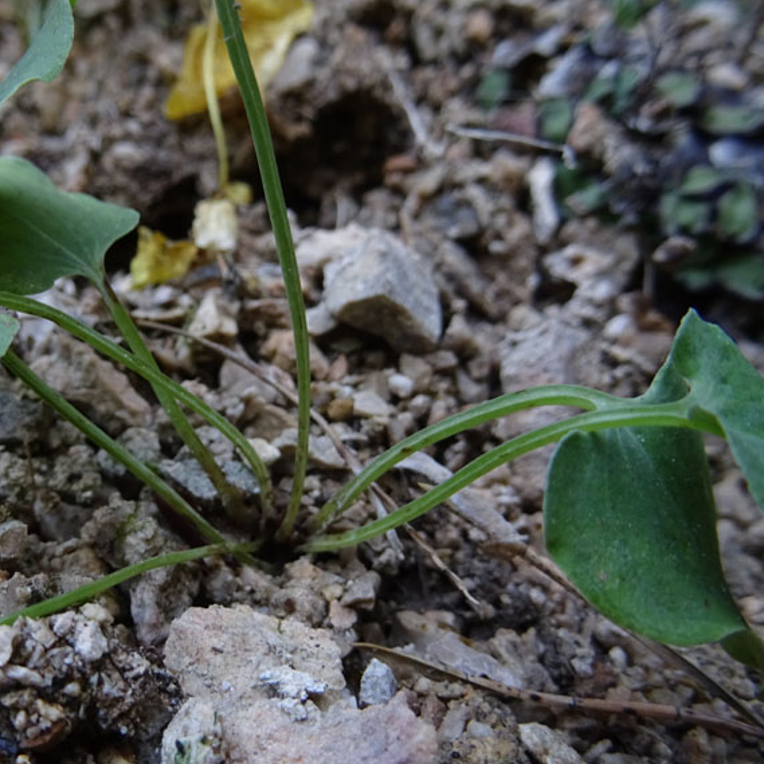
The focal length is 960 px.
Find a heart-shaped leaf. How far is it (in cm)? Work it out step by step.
Location: (670, 502)
Endpoints: (646, 634), (721, 330)
Apparent size = √((721 - 646)² + (634 - 330)²) = 313 px
Actual size ≈ 3.9 cm
Depth = focal length · actual size / apparent size = 960 · 3.9 / 313 = 12.0 cm
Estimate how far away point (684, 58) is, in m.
0.209
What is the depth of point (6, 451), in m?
0.155
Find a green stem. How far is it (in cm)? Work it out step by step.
Location: (514, 451)
Endpoints: (301, 548), (688, 399)
Apparent size = √((688 - 301)² + (548 - 399)²) = 415 px
Actual size ≈ 5.3 cm
Depth = focal length · actual size / apparent size = 960 · 5.3 / 415 = 12.3 cm
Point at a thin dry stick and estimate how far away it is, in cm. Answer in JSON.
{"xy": [642, 641], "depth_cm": 14.3}
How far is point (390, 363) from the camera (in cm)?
18.2
